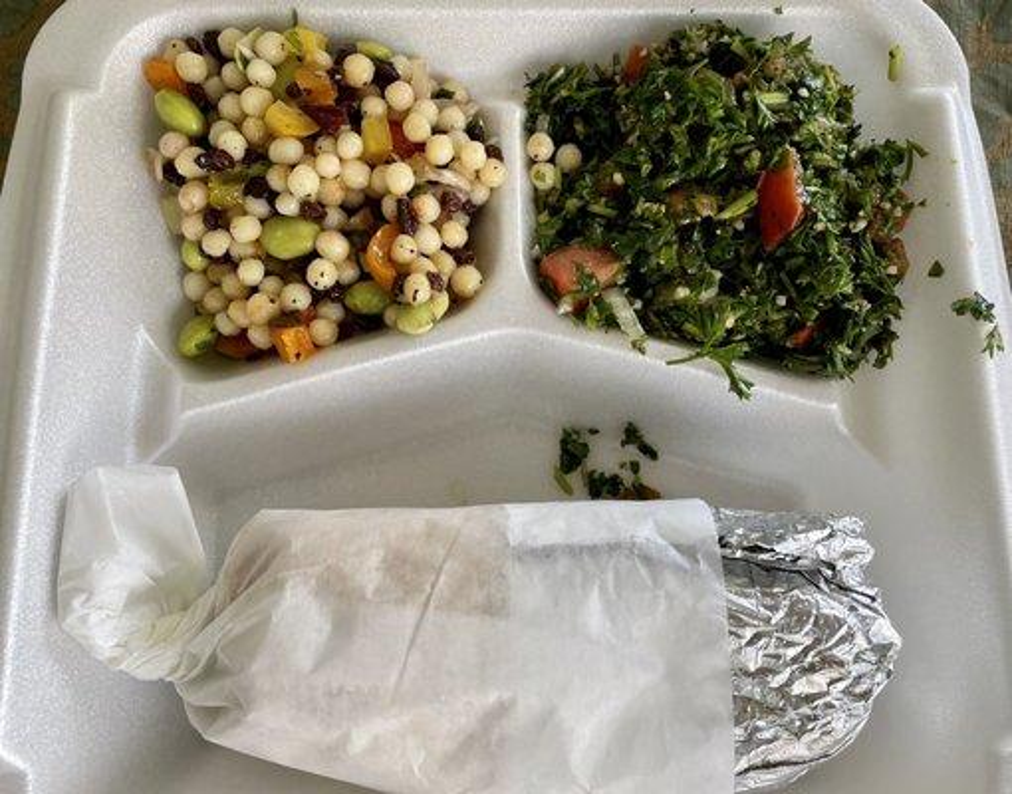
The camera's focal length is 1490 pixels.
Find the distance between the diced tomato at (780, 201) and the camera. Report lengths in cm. 34.0 cm
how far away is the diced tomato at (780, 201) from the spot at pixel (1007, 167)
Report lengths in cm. 12.2 cm
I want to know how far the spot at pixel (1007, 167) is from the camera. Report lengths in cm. 42.8 cm
